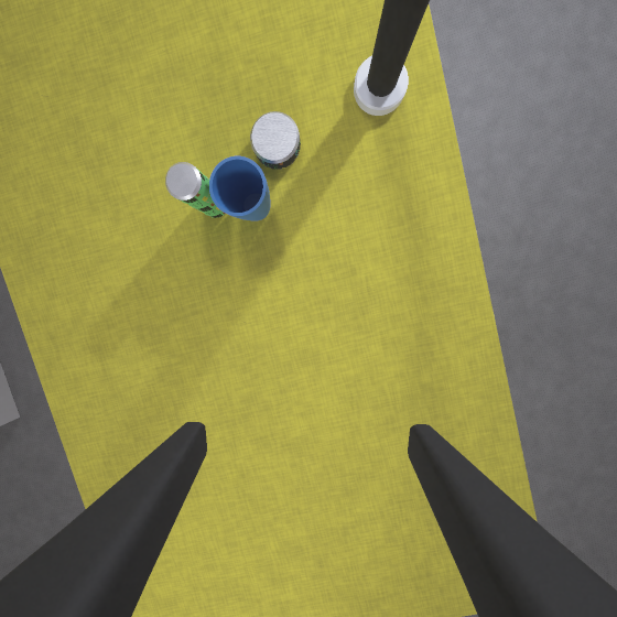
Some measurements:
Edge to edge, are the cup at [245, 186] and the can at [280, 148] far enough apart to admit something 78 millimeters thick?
No
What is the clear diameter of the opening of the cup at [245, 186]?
75 millimeters
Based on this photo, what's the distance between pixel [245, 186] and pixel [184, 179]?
118 millimeters
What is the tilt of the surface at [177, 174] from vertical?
90°
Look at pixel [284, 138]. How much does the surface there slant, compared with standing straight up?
90°
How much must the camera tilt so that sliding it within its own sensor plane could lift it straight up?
83°
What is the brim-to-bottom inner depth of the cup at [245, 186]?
116 millimeters
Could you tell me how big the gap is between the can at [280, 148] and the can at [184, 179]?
85 millimeters
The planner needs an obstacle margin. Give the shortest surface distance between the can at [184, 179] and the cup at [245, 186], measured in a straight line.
8 millimeters
